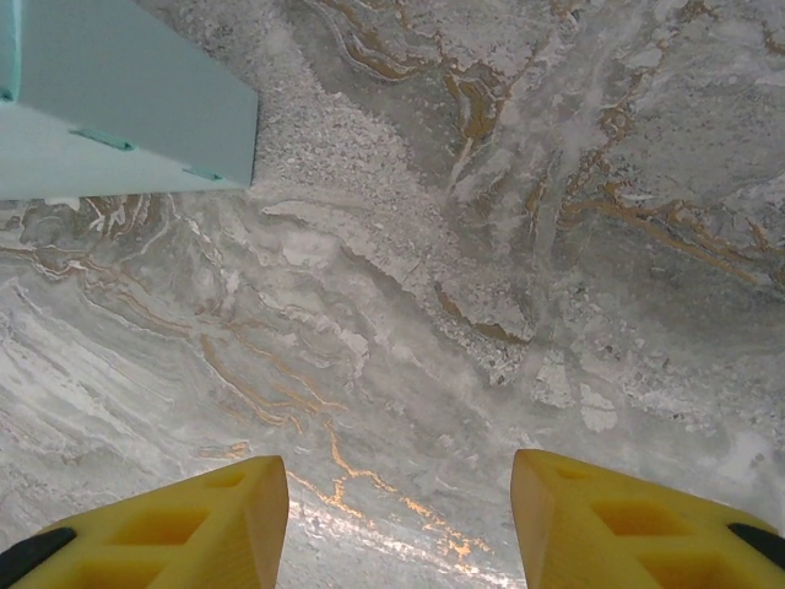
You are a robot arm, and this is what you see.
Input: Relative to the gripper, how far over to the left or right is the box @ (123, 111)? Report lengths in millimeters.
Output: 76 left
Input: How far away along the pointing direction is the box @ (123, 111) from the gripper fingertips? Report lengths in millimeters. Number only.
Output: 73
Input: For the tool to point directly at the box @ (123, 111), does it move up or down in the camera picture?
Output: up
